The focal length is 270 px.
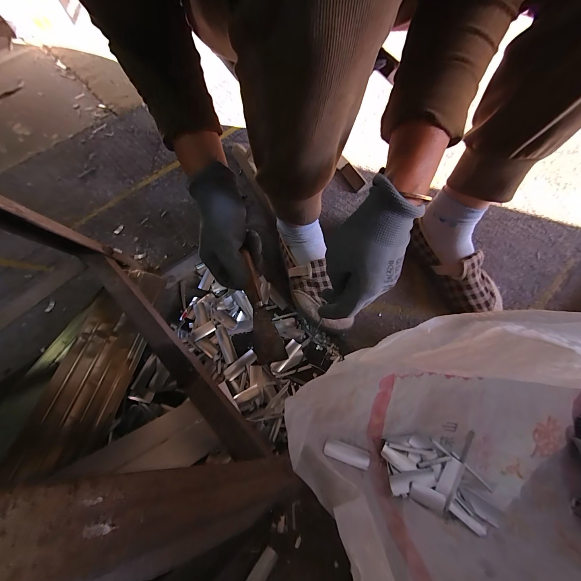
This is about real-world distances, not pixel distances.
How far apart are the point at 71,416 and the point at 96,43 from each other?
1.347 m

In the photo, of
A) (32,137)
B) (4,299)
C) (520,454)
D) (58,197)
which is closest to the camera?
(520,454)

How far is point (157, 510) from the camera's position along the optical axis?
0.139 m

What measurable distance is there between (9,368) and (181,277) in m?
0.344

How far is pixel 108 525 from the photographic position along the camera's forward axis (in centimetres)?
11.5

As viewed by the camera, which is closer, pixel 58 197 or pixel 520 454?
pixel 520 454

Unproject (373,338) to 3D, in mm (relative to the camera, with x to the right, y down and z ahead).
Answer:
(155, 89, 507)

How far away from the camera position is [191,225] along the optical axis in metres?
0.614

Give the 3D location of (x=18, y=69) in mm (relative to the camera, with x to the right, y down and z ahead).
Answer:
(-895, -726, 890)

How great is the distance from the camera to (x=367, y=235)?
258 millimetres

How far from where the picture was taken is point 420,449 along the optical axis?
14.88 inches

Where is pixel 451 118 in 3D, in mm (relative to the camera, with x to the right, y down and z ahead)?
(147, -157, 247)

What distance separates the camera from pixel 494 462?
0.367 metres

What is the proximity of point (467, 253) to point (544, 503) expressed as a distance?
37.9 centimetres

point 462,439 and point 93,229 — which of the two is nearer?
point 462,439

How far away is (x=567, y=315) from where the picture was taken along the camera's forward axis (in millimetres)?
99

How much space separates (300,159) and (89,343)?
416 millimetres

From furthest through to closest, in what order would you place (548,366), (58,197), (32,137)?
(32,137), (58,197), (548,366)

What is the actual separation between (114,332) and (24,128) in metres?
0.772

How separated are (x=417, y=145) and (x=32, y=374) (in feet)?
2.025

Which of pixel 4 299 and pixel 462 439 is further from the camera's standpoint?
pixel 4 299

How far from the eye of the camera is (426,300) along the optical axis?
524 mm

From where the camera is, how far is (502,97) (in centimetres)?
31.3
